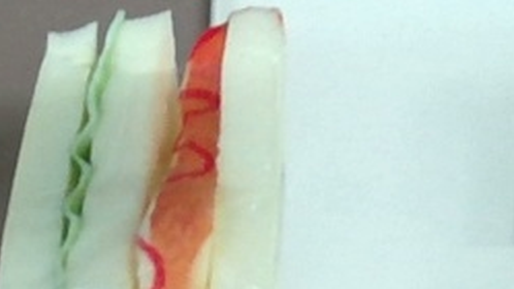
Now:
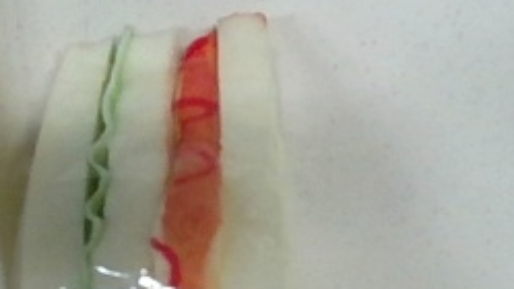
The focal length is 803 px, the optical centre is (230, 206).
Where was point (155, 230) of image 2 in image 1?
moved
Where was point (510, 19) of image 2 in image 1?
[469, 21]
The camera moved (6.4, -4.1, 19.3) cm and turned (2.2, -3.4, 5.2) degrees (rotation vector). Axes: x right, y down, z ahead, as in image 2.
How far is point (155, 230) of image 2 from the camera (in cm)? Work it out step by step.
Match in image 1: it moved, so can't triangulate
Estimated depth ≈ 14.3 cm
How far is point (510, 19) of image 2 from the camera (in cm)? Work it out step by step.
Match in image 1: (469, 21)
Lens distortion: small
With the camera's turn undone = (469, 21) rotated by (-2.2, 3.4, -5.2) degrees = (503, 27)
Parallax in y = 27 - 19 = 8 px, too small to triangulate
Estimated depth ≈ 18.2 cm
